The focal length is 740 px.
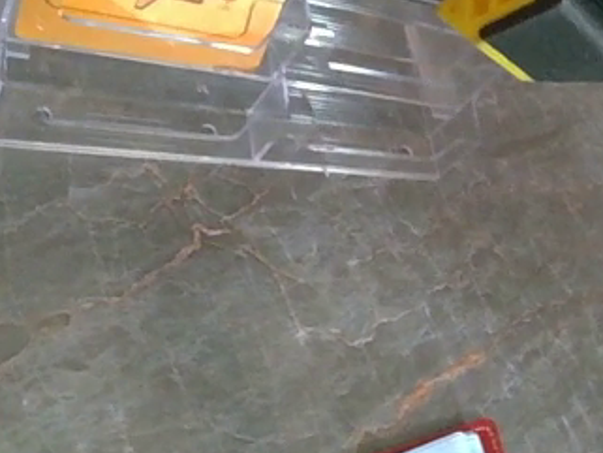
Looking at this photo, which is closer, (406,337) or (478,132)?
(406,337)

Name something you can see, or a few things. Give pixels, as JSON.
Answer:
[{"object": "clear stand", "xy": [305, 111]}]

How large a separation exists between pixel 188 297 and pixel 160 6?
0.10 m

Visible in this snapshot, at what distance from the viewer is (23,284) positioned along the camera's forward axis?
23.1 cm

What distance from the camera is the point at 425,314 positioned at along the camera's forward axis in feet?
1.02

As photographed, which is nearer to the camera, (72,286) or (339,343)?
(72,286)

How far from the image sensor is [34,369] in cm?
22.6

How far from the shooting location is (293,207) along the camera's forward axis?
294mm

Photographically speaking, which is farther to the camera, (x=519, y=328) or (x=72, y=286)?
(x=519, y=328)

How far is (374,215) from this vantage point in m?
0.32

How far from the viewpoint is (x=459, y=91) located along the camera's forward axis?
37.1cm

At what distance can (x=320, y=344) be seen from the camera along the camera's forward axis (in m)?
0.28

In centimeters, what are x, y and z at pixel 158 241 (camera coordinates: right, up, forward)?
(-4.9, -0.5, 25.9)

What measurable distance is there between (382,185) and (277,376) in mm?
100

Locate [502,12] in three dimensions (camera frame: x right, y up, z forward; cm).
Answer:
(6.2, 6.6, 21.9)

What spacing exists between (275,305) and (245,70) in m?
0.09

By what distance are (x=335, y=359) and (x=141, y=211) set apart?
0.09 m

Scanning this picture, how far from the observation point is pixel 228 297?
0.27 metres
